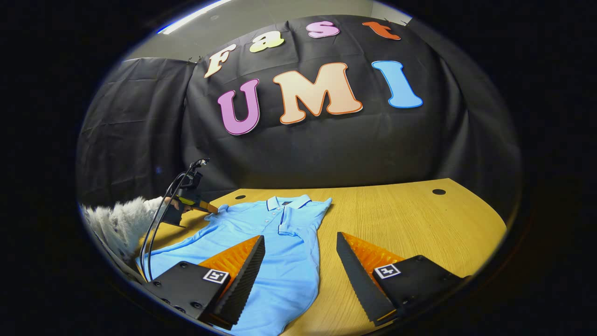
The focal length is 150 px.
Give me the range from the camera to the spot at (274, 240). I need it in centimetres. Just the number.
33.0
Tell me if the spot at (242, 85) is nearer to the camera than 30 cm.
No
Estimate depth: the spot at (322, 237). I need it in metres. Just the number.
0.316
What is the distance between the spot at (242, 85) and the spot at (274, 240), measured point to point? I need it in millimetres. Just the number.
836
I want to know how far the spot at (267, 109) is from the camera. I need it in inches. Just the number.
25.5
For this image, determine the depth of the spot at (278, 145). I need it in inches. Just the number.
27.1
